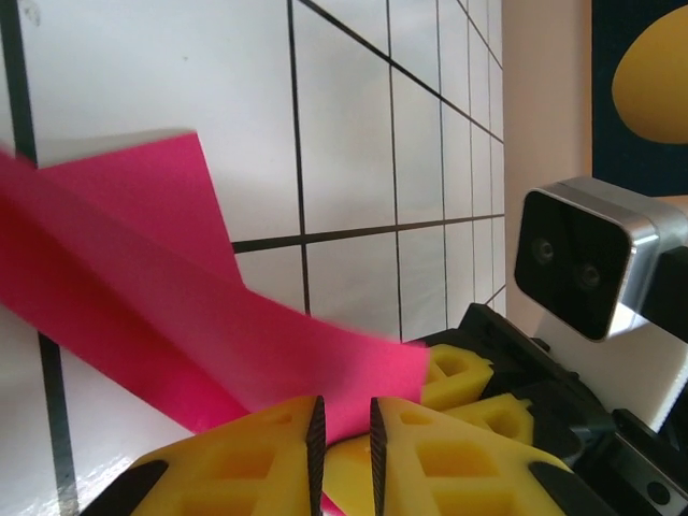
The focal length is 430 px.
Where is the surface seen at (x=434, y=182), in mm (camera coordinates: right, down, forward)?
(72, -61, 330)

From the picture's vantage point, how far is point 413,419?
7.8 cm

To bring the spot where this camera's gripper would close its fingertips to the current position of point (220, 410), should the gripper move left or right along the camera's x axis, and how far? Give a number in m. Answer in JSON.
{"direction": "left", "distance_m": 0.039}

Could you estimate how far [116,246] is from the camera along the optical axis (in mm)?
104

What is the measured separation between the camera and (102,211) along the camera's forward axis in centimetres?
10.1

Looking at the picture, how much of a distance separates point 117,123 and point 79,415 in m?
0.072

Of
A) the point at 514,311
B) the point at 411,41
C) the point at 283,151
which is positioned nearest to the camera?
the point at 283,151

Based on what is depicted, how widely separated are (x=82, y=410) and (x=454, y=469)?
0.086 meters

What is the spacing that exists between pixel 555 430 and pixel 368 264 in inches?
4.97

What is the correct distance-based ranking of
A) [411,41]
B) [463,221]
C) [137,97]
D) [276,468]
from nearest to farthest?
[276,468] → [137,97] → [411,41] → [463,221]

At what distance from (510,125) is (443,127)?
0.360 meters

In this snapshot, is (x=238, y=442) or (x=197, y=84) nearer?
(x=238, y=442)

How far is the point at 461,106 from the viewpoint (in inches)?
15.73

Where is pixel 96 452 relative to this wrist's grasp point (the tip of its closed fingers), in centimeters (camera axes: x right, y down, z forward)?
(-6.2, 1.3, 0.9)

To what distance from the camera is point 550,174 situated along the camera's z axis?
2.078 ft

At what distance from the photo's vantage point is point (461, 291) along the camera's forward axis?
0.400 m

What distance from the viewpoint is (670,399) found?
0.435ft

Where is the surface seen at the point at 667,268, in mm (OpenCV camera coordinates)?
(90, 2, 116)

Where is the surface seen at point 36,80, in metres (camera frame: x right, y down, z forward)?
(-0.066, -0.039, 0.091)

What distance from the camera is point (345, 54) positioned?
0.207 metres

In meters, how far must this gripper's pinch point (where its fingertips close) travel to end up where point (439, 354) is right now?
0.068

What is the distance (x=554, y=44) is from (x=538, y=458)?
712 mm

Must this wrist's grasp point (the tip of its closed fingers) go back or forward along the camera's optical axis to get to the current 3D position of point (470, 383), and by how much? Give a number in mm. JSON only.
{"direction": "forward", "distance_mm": 49}

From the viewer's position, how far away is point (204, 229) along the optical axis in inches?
5.17

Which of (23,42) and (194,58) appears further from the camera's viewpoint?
(194,58)

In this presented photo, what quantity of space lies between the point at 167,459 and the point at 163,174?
0.079 meters

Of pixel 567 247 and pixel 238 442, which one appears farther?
pixel 567 247
